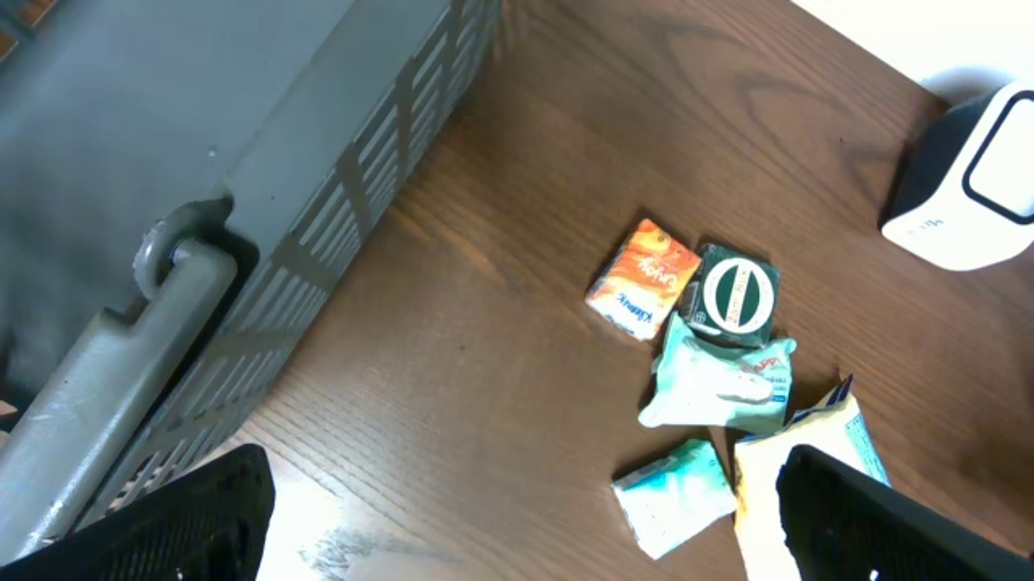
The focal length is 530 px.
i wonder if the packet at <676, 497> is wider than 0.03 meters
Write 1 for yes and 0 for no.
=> 1
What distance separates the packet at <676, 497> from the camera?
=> 0.352 meters
